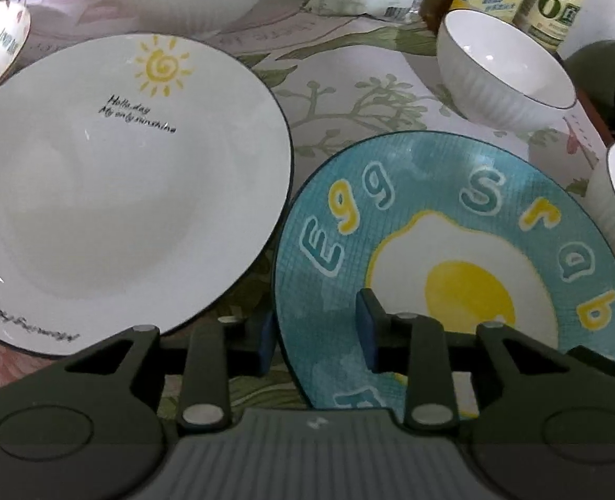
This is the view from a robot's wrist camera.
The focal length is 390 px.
- Camera distance of the point at [164, 20]? Tell me briefly.
- 8.8 inches, roughly.
- Compute the depth of the point at [565, 124] in camera coordinates. Tell me briefly.
- Somewhere near 12.4 inches.
- What distance is the point at [22, 76] from the camera at? Tell me briefly.
- Depth: 6.9 inches.
- How far off is the point at [46, 81] from whoever took this picture? Tell me briefly.
- That's 7.3 inches.
